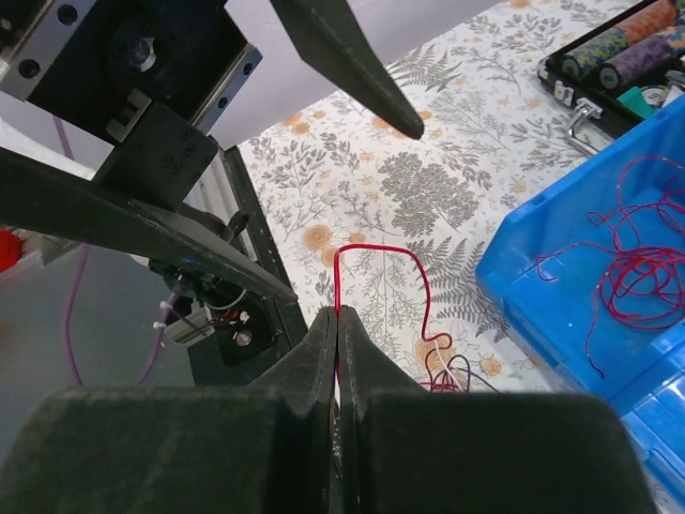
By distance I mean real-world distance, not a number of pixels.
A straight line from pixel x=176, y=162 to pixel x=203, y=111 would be 1.0 inches long.
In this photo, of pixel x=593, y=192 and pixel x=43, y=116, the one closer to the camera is pixel x=593, y=192.
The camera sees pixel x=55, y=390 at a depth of 22.1 inches.
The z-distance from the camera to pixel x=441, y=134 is 22.9 inches.
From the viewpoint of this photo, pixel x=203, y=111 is 7.5 inches away.
